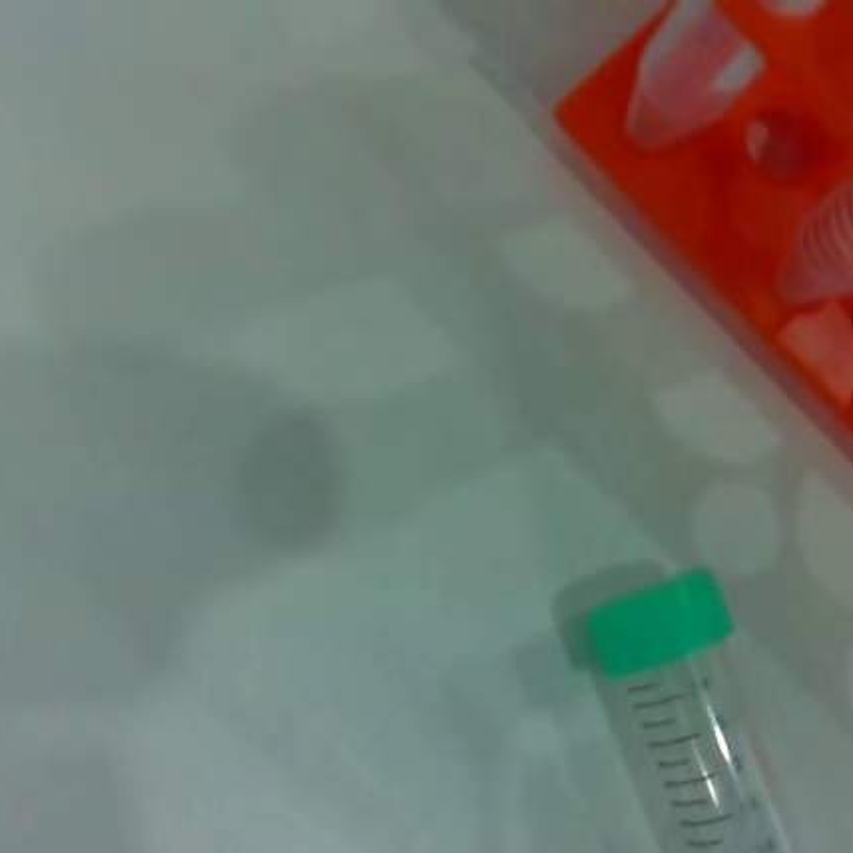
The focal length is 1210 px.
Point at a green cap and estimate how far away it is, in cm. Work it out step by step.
Location: (656, 626)
Endpoints: (592, 650), (725, 601)
Apparent size = √((725 − 592)² + (650 − 601)²) = 142 px
Physical size ≈ 2.2 cm
Depth = focal length × physical size ÷ apparent size = 1210 × 2.2 ÷ 142 = 18.7 cm
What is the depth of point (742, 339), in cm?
21.6
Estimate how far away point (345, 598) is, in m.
0.183
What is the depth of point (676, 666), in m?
0.185
